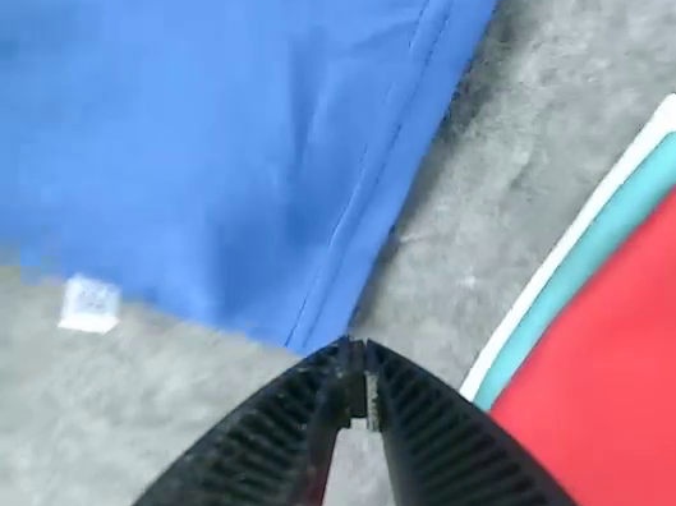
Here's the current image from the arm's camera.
Width-wise, the small white tag comes in at 2.0 cm.
The camera's distance to the teal shirt at (575, 274) comes out to 17.7 cm.
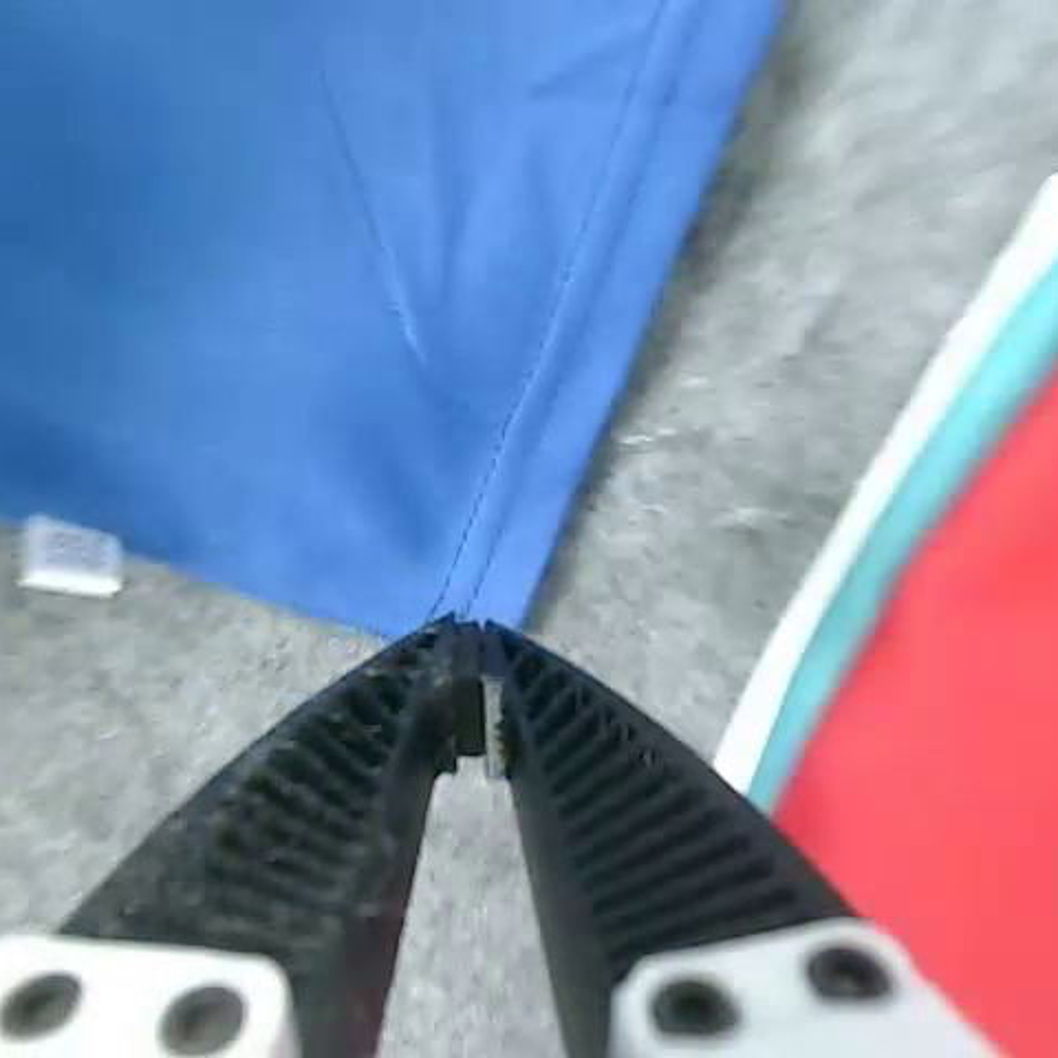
The camera's distance to the blue shirt at (252, 289) comes out to 18.0 cm.
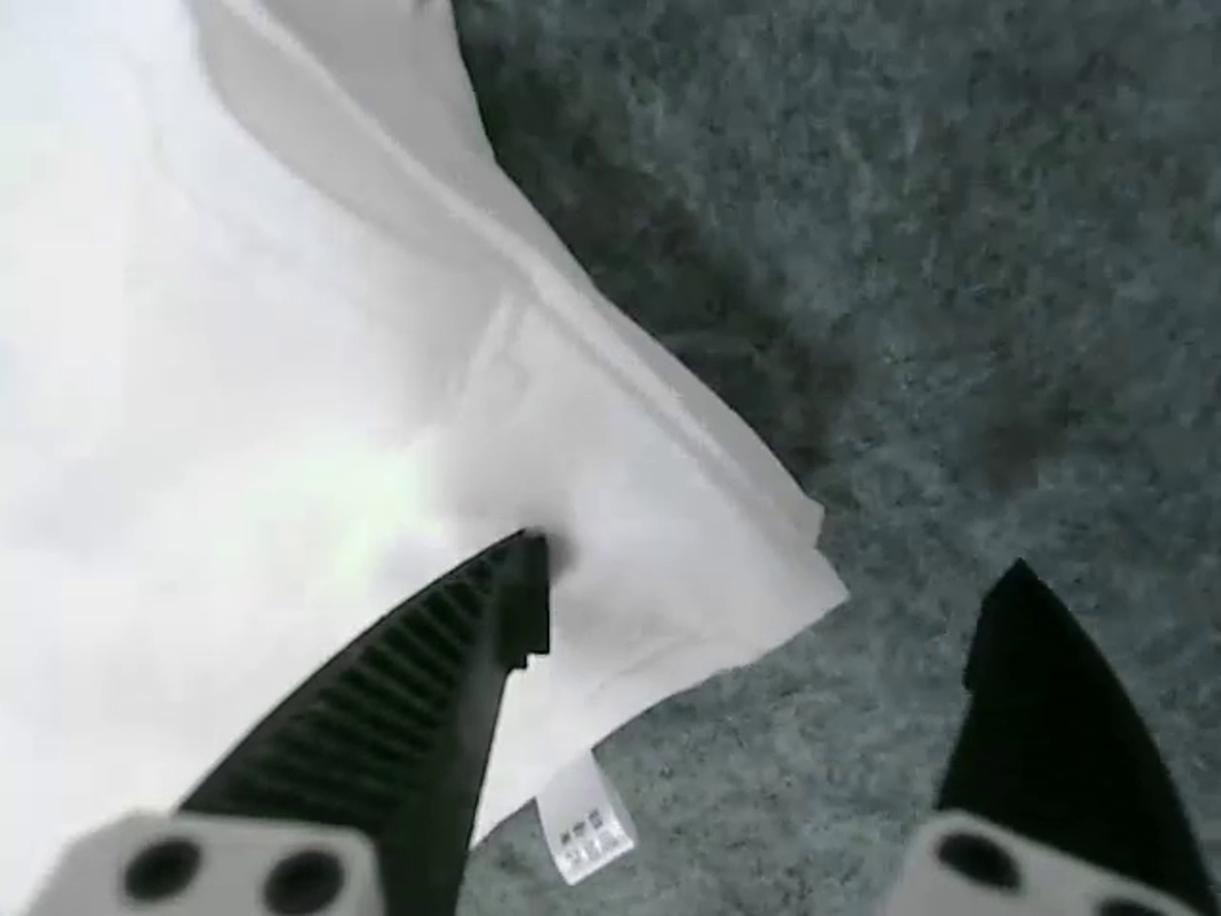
The camera's distance to the small label tag comes out to 14.7 cm.
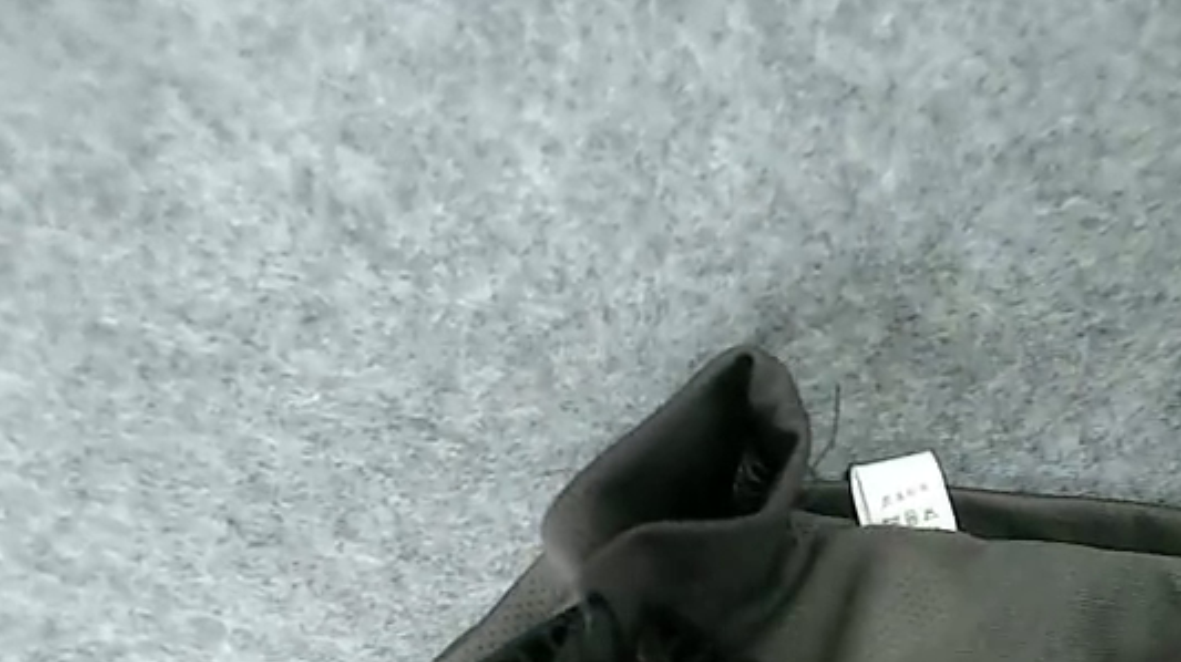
The camera's distance to the small white label comes out to 16.0 cm.
